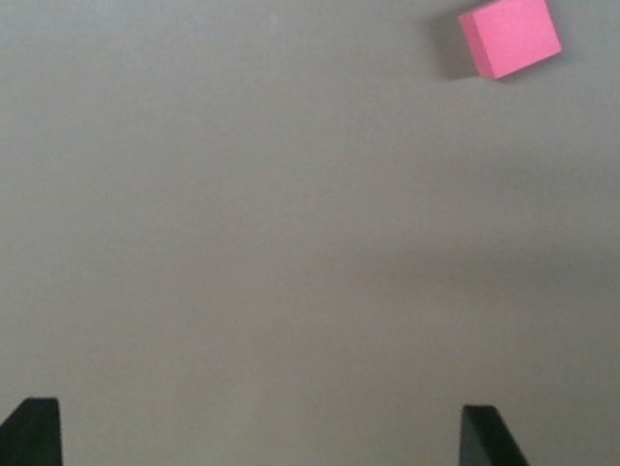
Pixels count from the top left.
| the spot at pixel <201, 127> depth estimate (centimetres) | 64.6 |
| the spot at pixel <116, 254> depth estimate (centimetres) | 68.2 |
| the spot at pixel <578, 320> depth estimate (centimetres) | 68.8 |
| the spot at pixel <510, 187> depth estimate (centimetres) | 65.4 |
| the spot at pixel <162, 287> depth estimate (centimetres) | 69.0 |
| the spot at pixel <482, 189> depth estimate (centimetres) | 65.5 |
